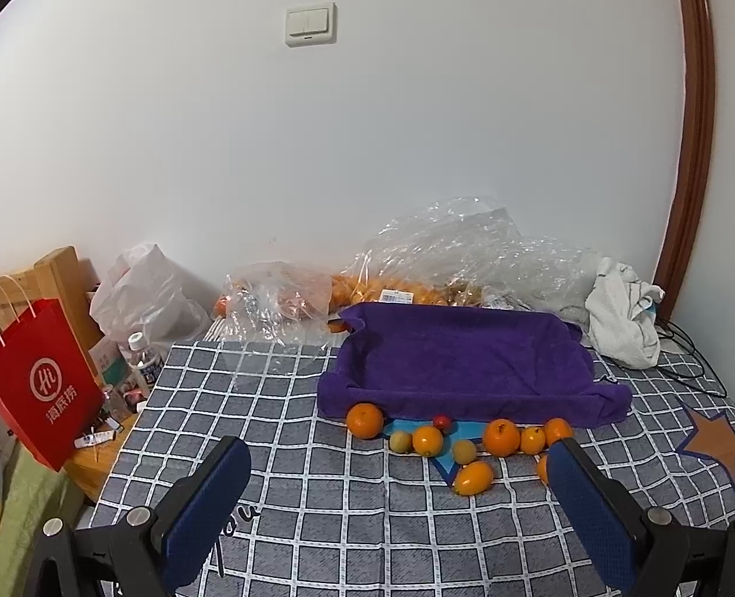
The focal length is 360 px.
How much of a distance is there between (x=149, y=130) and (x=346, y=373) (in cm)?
64.4

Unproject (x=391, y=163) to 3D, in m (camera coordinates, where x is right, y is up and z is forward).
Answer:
(0.040, 0.245, 0.613)

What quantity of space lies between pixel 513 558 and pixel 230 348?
18.06 inches

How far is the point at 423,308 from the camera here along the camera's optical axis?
1.848 ft

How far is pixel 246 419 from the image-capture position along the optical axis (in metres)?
0.402

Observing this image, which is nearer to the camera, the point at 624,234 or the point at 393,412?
the point at 393,412

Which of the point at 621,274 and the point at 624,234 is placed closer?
the point at 621,274

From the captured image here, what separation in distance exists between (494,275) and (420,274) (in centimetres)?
13.4

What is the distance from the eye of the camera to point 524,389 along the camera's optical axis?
433 mm

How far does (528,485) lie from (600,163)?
61.9cm

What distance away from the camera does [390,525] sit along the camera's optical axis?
0.907ft

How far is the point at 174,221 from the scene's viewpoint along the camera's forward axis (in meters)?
0.676

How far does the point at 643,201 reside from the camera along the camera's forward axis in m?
0.587

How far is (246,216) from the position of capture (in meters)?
0.669

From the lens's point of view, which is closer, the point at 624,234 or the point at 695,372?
the point at 695,372

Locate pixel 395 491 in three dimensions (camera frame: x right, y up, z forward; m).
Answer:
(0.025, -0.188, 0.313)

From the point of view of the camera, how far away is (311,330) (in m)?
0.541

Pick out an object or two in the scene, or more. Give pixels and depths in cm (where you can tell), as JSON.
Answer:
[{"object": "white crumpled cloth", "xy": [626, 318], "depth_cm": 46.2}, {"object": "purple towel", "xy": [463, 365], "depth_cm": 48.2}, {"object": "grey checked cloth", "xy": [347, 545], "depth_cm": 25.9}, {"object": "red paper bag", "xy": [40, 382]}]
